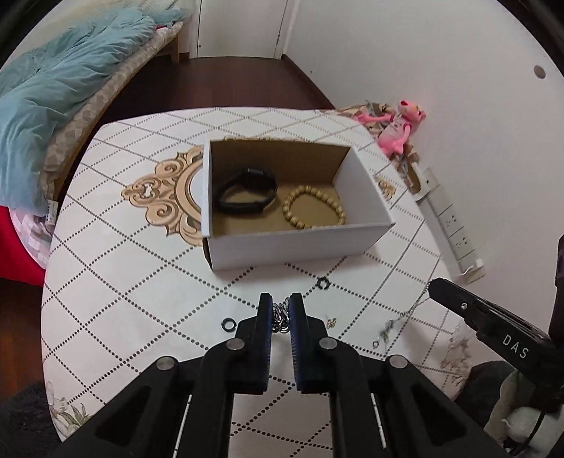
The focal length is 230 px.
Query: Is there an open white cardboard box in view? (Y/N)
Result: Y
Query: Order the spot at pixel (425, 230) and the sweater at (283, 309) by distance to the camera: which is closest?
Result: I can't see the sweater here.
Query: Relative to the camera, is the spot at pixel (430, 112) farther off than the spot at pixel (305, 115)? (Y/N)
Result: Y
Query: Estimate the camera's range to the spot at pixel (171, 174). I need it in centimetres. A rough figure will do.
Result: 28 cm
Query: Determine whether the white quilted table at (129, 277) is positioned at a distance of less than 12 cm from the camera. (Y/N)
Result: N
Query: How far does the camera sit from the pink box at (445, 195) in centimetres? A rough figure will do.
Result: The camera can't see the pink box from here.
